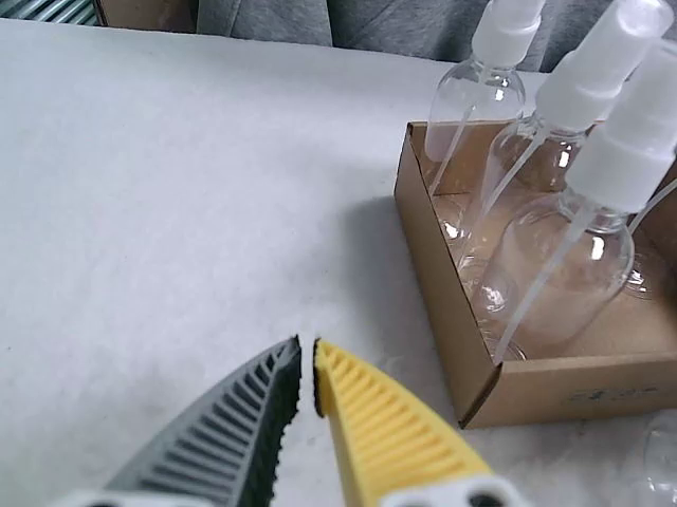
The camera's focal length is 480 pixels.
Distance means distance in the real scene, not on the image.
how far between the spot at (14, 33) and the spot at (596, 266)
46.5 centimetres

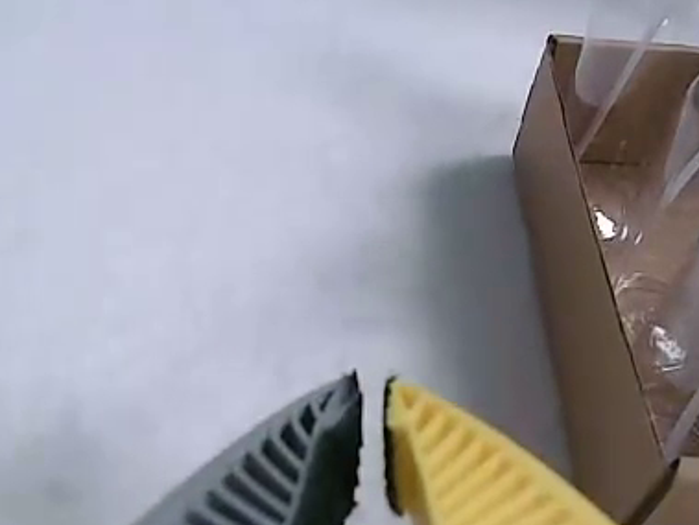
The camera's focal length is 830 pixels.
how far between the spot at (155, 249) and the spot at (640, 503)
15.6 centimetres

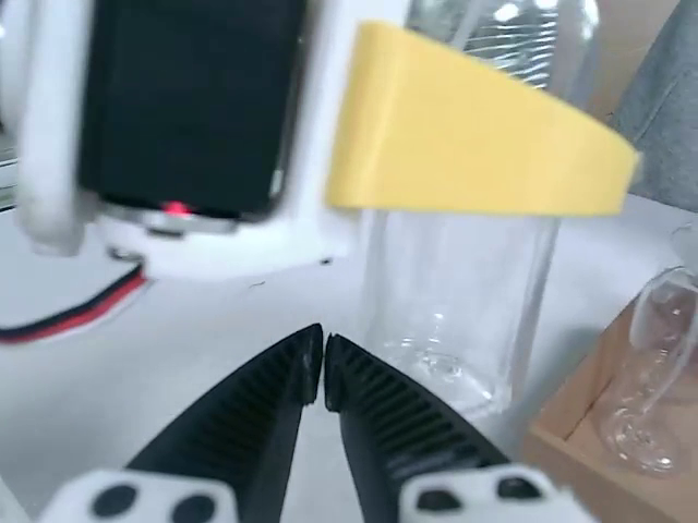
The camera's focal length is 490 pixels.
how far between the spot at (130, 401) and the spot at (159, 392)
1.6 centimetres

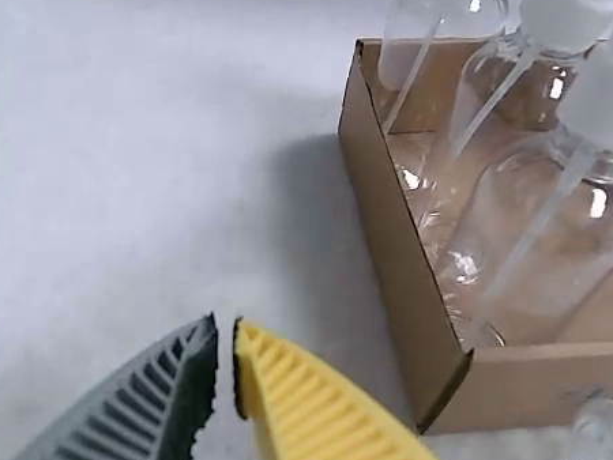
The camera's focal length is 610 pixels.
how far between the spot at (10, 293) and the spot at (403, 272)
14.5 centimetres

